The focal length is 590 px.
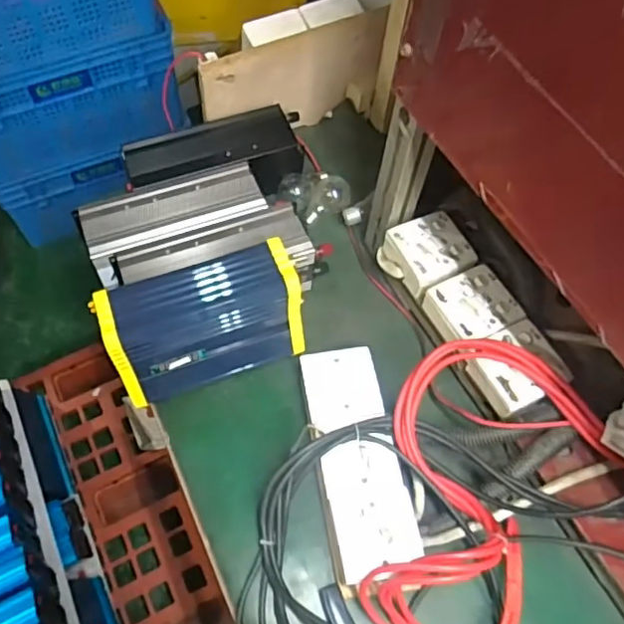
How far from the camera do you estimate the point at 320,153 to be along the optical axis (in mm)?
976

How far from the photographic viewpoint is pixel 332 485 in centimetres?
65.6

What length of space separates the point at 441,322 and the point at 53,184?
1278 mm

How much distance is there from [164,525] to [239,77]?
977mm

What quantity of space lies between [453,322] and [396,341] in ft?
0.37

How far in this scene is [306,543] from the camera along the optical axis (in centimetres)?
68.4

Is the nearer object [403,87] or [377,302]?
[403,87]

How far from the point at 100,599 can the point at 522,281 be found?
1055mm

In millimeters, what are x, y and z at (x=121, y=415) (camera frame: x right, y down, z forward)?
(-476, 258, 1431)

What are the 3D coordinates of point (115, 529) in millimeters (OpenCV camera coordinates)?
(-447, 495, 1304)

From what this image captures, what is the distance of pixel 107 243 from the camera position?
0.74 meters

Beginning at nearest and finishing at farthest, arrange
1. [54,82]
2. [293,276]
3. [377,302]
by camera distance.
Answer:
[293,276]
[377,302]
[54,82]

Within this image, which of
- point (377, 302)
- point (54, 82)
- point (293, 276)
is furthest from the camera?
point (54, 82)

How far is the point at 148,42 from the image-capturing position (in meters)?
1.37

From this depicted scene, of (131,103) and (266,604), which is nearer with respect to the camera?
(266,604)

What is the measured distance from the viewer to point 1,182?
4.947 feet

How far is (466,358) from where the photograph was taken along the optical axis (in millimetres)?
695

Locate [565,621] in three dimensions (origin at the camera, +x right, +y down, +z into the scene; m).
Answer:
(0.278, 0.342, 0.677)

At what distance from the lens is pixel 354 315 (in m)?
0.83

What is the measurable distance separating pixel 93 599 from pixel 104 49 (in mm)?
1211

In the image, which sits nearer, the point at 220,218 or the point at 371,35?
the point at 220,218

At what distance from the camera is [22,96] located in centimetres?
134.4

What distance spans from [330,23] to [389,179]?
27.4 cm
